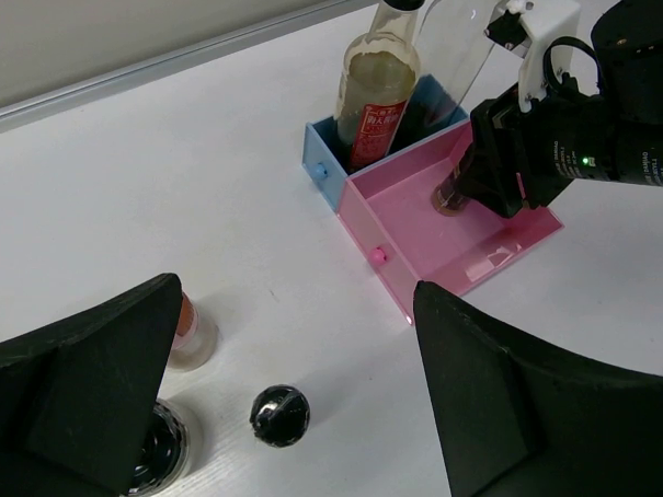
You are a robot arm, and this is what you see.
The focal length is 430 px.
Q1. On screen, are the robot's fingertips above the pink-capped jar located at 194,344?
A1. Yes.

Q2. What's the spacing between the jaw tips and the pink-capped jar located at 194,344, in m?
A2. Around 0.246 m, I'd say.

